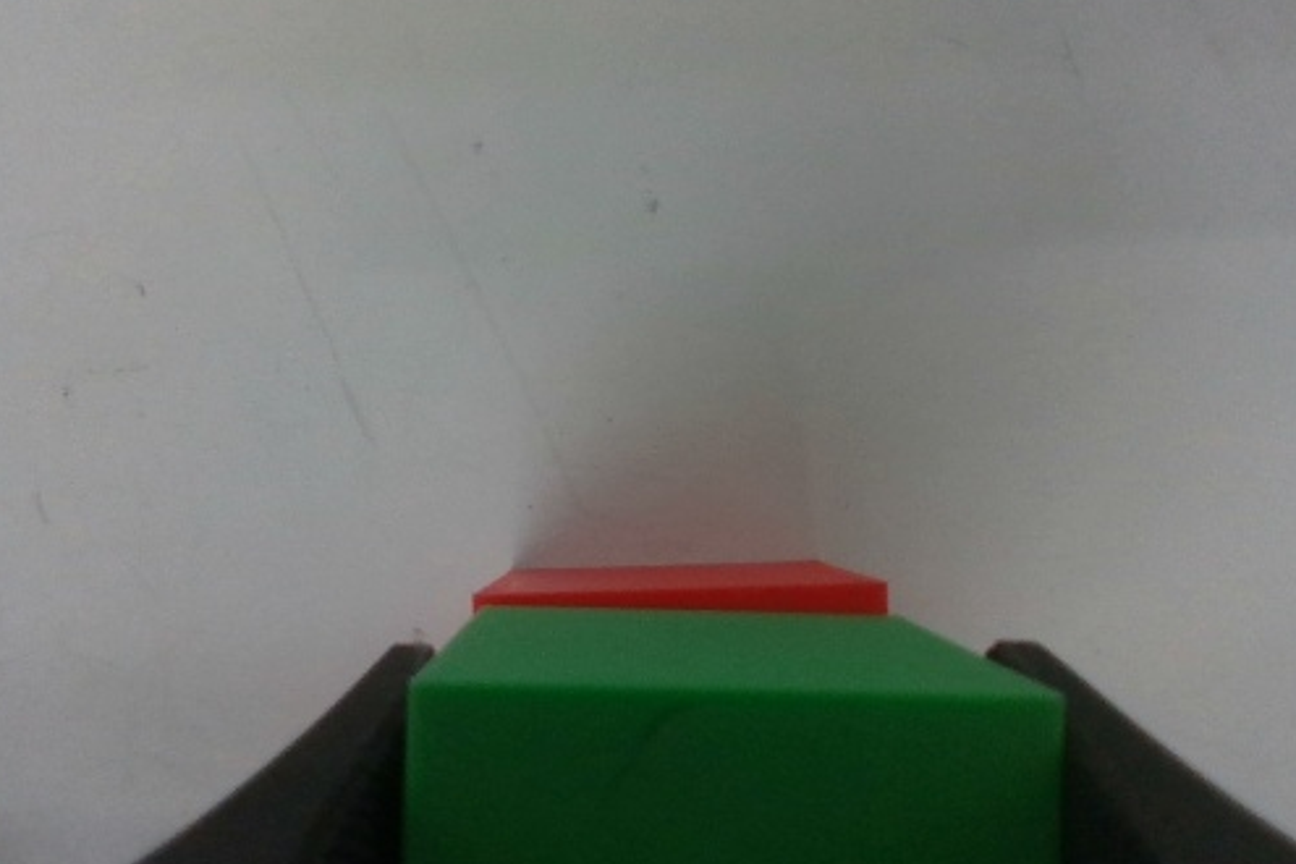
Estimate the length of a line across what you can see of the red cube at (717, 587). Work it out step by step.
Physical size ≈ 5.9 cm
Endpoints: (485, 587), (888, 587)
Apparent size = 888 - 485 = 403 px
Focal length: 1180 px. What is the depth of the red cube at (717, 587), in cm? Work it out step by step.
Depth = focal length × physical size / apparent size = 1180 × 5.9 / 403 = 17.3 cm
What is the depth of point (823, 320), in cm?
18.0
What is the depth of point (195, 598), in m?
0.171
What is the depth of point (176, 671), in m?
0.170
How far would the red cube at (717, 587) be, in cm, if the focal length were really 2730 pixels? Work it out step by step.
Depth = focal length × physical size / apparent size = 2730 × 5.9 / 403 = 40.0 cm
